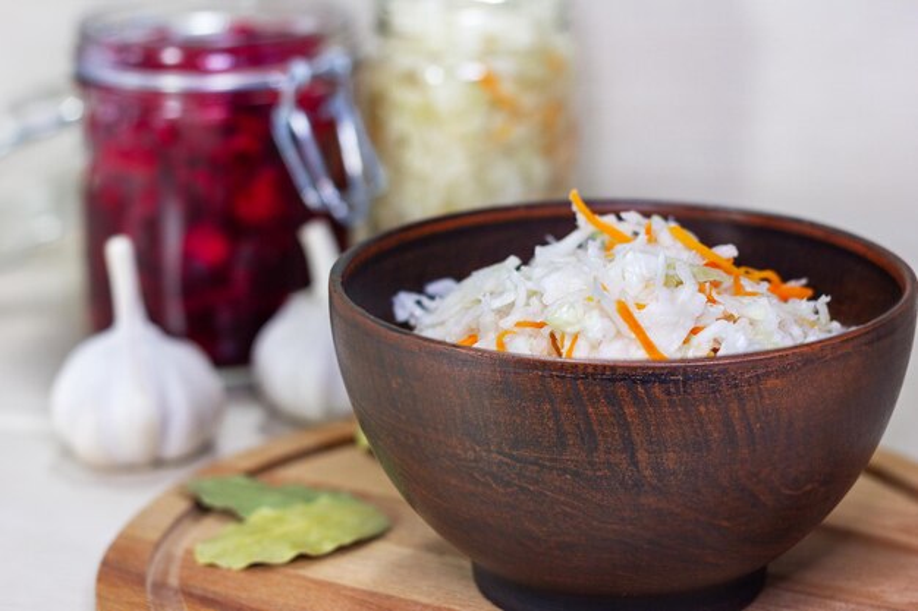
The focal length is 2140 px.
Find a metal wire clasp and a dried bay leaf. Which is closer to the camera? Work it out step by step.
Metal wire clasp: pixel (308, 148), depth ≈ 70.7 cm
Dried bay leaf: pixel (294, 532), depth ≈ 57.6 cm
Compare the depths: 57.6 < 70.7
Closer to the camera: dried bay leaf
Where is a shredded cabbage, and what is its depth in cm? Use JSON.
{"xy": [622, 299], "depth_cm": 51.3}
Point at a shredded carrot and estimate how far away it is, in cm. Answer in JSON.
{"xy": [703, 251], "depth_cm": 53.9}
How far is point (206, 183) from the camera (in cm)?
70.6
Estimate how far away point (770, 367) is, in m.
0.482
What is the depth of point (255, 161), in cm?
71.2
